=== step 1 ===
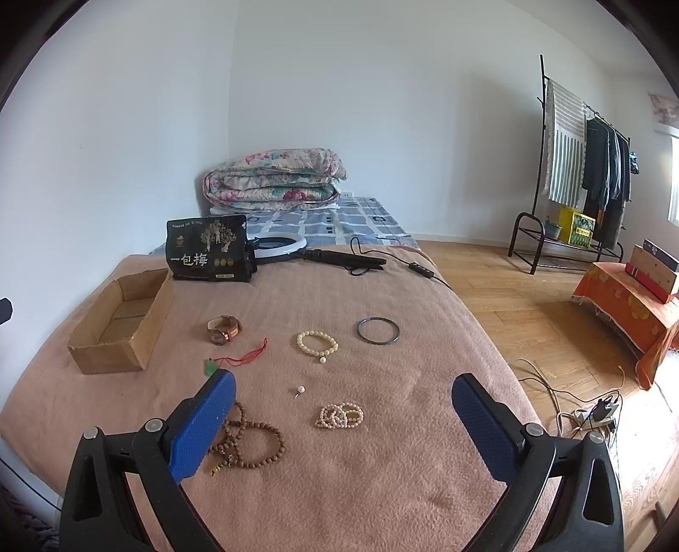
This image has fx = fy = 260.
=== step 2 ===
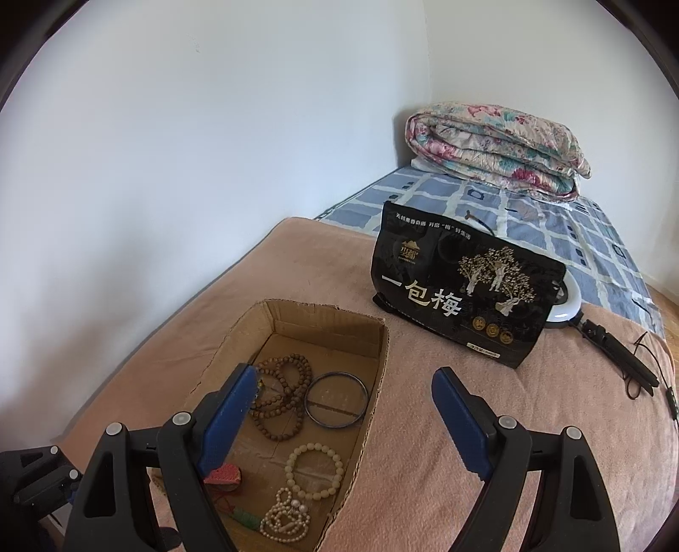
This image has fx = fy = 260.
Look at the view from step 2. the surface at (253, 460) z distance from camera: 22.0cm.
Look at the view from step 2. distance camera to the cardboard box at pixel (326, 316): 30.4cm.
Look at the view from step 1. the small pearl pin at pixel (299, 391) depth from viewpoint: 31.4cm.
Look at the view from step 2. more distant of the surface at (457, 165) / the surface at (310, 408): The surface at (457, 165).
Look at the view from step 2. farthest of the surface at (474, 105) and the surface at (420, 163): The surface at (420, 163).
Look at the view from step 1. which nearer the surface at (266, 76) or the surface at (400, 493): The surface at (400, 493).
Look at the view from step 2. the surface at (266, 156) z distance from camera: 46.8cm.
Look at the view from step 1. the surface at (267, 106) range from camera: 135.4cm.
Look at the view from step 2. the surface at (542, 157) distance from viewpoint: 61.6cm.
